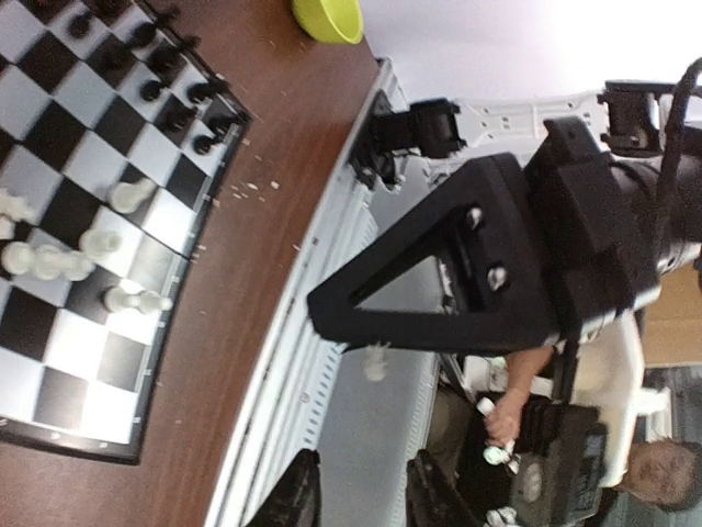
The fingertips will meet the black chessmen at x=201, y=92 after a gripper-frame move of 11.8 centimetres left, 11.2 centimetres up and 19.6 centimetres forward.
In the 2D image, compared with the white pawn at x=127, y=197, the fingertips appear lower.
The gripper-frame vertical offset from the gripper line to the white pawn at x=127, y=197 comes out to 5.1 centimetres up.
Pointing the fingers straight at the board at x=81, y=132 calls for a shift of 16.0 centimetres left and 9.5 centimetres up.
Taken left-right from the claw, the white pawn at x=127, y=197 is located 14.2 centimetres left.
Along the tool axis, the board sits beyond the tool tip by 11.2 centimetres.
